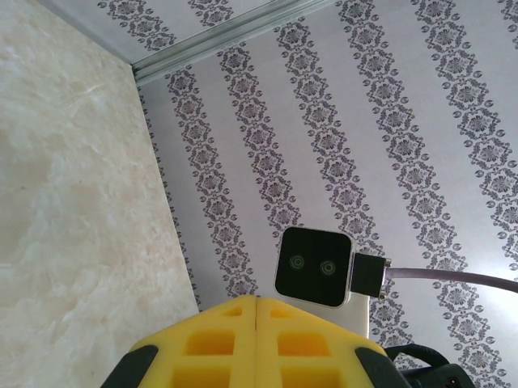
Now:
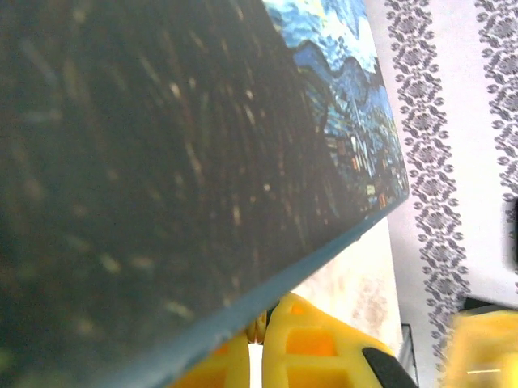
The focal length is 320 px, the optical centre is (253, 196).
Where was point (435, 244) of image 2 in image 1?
[235, 281]
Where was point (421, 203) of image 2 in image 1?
[220, 248]
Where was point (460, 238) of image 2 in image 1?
[251, 272]
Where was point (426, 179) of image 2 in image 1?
[220, 228]
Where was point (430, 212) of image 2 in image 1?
[228, 255]
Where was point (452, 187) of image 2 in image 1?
[238, 232]
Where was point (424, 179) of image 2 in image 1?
[219, 229]
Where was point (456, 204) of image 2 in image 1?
[243, 245]
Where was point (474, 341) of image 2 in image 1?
out of view
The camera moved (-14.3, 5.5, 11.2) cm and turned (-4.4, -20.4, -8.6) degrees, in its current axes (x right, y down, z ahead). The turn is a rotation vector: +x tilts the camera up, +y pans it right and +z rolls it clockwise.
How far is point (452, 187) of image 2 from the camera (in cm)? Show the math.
Match in image 1: (238, 232)
Lens distortion: small
Corrected for the turn = (238, 232) rotated by (4.4, 20.4, 8.6) degrees = (351, 214)
Shift in x = 351 - 452 = -101 px
Pixels from centre = 351 - 253 = 98 px
Depth = (focal length * move right - pixels from centre * move ahead) / shift = (320 * (-14.3) - 98 * 11.2) / (-101) = (-4576 - 1097.6) / (-101) = -5673.6 / (-101) = 56.2 cm
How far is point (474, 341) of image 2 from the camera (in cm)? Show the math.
Match in image 1: out of view, so can't triangulate
Depth by eye: about 11.0 cm
